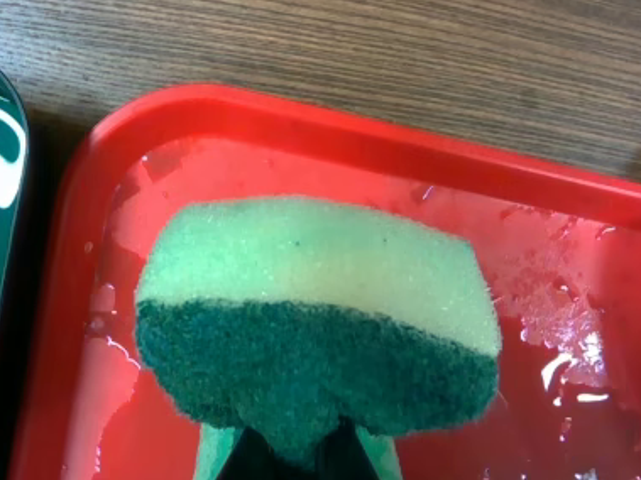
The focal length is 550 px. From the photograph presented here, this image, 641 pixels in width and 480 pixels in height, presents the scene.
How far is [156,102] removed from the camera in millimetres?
168

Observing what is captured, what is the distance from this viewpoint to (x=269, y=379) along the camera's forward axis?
7.9 cm

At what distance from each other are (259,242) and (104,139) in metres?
0.107

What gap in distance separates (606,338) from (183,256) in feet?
0.640

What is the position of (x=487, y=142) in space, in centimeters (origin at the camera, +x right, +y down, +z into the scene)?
(6.2, -3.6, 20.7)

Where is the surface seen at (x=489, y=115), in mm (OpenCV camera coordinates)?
(63, -46, 207)

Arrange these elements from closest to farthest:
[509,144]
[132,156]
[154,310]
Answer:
1. [154,310]
2. [132,156]
3. [509,144]

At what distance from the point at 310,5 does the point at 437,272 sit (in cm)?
13.9

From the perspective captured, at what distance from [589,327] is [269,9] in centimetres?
17.0

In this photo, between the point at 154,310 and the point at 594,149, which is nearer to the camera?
the point at 154,310

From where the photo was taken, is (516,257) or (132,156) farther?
(516,257)

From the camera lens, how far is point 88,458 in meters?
0.189

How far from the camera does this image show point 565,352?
21.6 cm

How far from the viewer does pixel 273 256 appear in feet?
0.263

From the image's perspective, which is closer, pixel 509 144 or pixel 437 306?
pixel 437 306

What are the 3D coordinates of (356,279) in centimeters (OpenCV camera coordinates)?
(0.5, 0.6, 8.0)

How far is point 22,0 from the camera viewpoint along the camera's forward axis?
0.580 feet

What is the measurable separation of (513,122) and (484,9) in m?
0.043

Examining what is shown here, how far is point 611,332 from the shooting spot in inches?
8.62

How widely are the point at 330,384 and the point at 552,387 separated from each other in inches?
6.59

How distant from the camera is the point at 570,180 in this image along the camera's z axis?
0.196 metres

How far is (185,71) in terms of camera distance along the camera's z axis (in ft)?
0.614

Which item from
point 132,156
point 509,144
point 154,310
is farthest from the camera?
point 509,144
